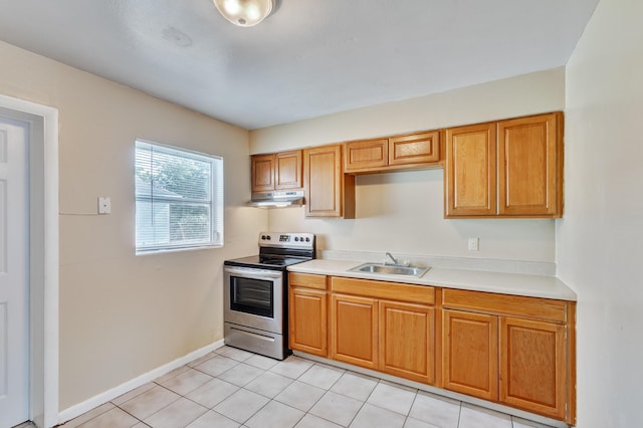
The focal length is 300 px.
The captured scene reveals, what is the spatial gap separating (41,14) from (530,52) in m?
2.80

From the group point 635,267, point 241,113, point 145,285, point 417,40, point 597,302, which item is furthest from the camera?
point 241,113

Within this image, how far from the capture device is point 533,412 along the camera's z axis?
6.42 feet

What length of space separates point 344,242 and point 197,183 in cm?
168

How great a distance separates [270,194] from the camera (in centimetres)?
346

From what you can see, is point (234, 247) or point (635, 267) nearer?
point (635, 267)

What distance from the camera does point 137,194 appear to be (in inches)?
99.7

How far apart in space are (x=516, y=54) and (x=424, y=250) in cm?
169

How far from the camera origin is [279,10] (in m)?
1.51

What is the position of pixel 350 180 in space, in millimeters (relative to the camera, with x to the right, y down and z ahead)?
(303, -357, 3154)

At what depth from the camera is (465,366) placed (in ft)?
7.07

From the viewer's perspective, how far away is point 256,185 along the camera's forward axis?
3596mm

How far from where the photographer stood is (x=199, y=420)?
2.02 metres

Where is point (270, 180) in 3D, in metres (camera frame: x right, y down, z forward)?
(-0.60, -0.39, 3.49)

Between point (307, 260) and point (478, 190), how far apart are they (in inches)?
71.6

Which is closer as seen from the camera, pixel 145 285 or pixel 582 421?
pixel 582 421

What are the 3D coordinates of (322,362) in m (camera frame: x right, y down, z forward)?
(0.00, 1.41, 2.82)

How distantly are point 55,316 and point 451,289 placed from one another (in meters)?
2.73

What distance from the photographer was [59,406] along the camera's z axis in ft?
6.50

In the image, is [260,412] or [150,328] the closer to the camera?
[260,412]

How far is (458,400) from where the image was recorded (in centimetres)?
222

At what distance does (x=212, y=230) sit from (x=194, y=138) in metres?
0.98

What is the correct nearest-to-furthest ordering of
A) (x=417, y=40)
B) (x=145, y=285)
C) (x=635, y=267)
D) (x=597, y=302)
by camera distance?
1. (x=635, y=267)
2. (x=597, y=302)
3. (x=417, y=40)
4. (x=145, y=285)
